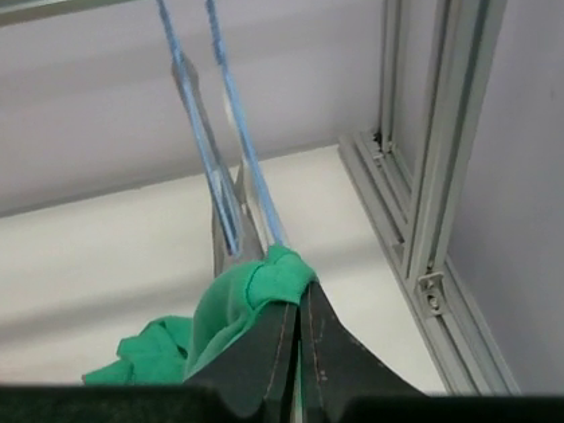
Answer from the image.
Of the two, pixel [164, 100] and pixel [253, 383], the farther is pixel [164, 100].
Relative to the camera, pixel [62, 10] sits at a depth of 34 cm.
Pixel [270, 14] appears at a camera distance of 77 cm.
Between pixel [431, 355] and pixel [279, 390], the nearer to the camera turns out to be pixel [279, 390].
